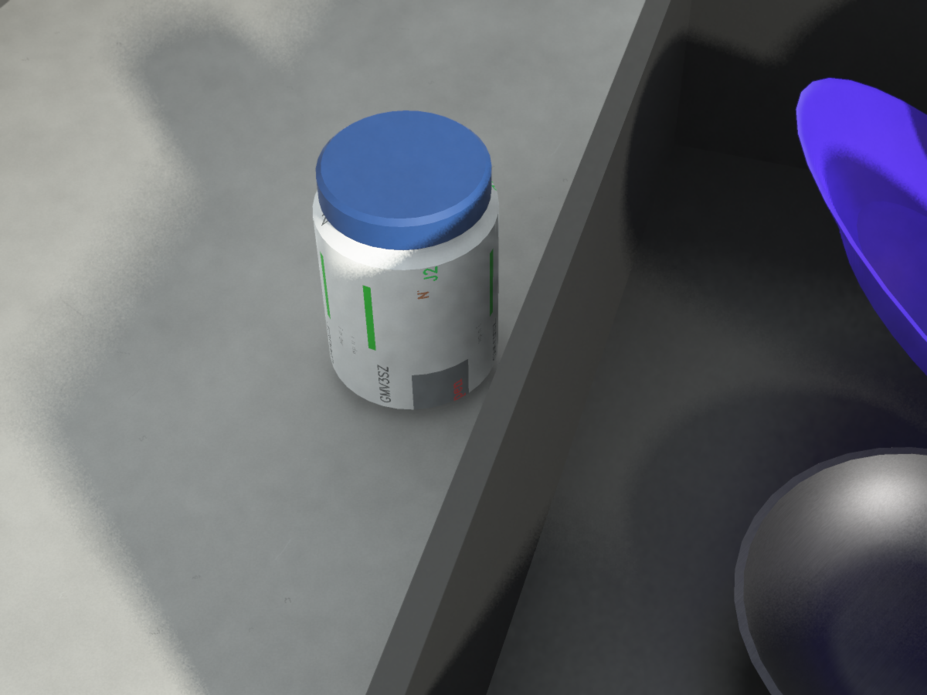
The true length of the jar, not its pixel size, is 0.114 m.
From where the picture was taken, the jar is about 0.497 m away.
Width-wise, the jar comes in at 0.066 m.
